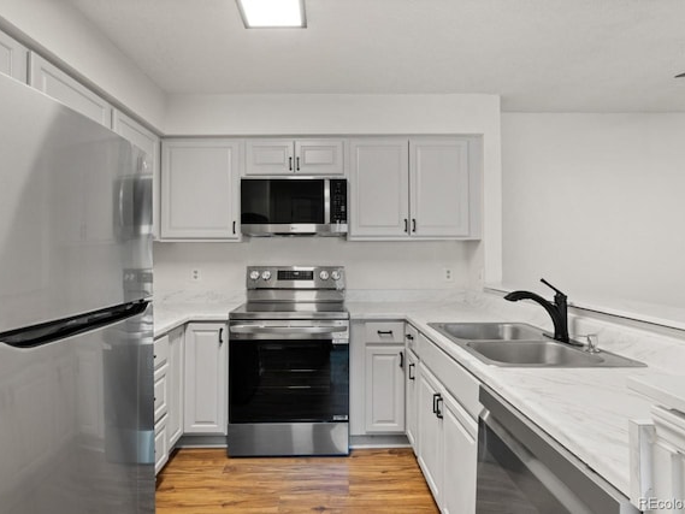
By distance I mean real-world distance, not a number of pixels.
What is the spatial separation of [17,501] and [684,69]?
12.1ft

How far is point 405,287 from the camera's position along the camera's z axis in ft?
11.1

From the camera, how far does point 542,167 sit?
3.49m

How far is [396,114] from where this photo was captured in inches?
119

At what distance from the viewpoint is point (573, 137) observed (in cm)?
350

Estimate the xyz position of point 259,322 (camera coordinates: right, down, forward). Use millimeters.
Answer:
(-511, 399, 2634)

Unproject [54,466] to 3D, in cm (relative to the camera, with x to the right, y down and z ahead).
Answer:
(-59, 43, 87)

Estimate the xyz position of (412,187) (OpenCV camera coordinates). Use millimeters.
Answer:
(490, -492, 3055)

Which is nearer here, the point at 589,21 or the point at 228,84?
the point at 589,21

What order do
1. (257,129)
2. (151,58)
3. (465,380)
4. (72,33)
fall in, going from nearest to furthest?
(465,380) < (72,33) < (151,58) < (257,129)

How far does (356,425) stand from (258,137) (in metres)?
2.06

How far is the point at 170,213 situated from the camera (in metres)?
3.01

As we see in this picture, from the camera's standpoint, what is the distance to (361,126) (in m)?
3.00

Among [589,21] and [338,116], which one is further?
[338,116]

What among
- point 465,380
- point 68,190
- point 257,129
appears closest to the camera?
point 68,190

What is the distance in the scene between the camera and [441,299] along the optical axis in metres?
3.34

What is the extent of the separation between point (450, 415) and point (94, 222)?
1445mm

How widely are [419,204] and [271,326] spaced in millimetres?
1332

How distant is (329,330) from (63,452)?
183 cm

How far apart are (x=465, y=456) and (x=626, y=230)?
111 inches

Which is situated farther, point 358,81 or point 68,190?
point 358,81

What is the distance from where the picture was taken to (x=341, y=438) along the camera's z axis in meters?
2.65

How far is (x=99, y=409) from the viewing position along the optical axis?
3.42 ft
